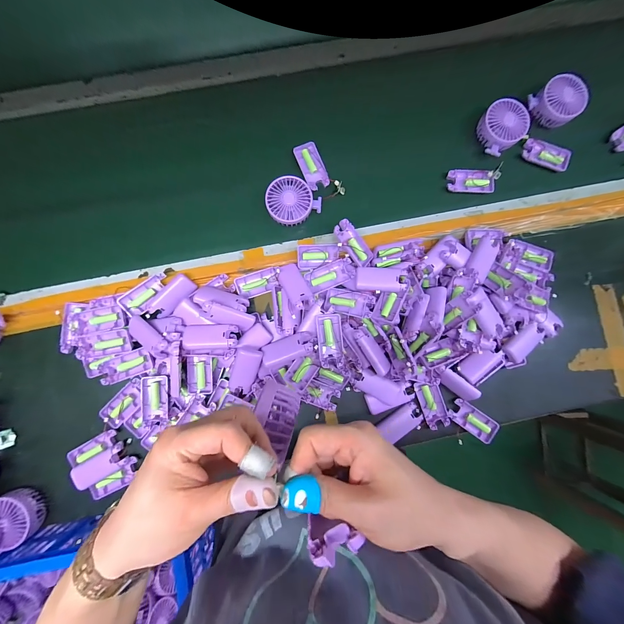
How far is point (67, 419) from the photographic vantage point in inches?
20.92

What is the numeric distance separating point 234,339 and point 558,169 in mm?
724

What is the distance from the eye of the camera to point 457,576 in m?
0.203

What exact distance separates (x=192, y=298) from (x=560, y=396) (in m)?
0.759

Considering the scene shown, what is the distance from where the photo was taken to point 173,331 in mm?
491

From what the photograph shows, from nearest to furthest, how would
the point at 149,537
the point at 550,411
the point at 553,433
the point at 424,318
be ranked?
the point at 149,537, the point at 424,318, the point at 550,411, the point at 553,433

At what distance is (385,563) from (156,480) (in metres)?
0.178

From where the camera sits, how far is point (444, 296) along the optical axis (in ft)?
1.631

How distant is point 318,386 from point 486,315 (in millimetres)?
341

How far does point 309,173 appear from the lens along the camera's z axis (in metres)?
0.538

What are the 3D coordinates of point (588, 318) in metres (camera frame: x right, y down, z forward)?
(0.554, 0.014, 0.542)

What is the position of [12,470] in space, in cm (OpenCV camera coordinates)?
(-54.9, 29.1, 49.6)

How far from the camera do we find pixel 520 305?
0.502 meters

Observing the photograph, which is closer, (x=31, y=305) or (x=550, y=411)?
(x=31, y=305)

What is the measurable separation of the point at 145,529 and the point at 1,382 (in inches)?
23.22

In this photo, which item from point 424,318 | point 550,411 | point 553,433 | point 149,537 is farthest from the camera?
point 553,433

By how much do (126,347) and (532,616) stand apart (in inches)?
24.00

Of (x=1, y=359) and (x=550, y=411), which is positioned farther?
(x=550, y=411)

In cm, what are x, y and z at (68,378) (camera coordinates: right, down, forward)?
(-48.3, 13.2, 53.7)

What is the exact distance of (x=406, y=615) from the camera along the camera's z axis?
6.83 inches

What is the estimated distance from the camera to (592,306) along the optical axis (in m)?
0.540

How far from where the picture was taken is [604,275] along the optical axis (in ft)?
1.817

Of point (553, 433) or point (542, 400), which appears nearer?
point (542, 400)
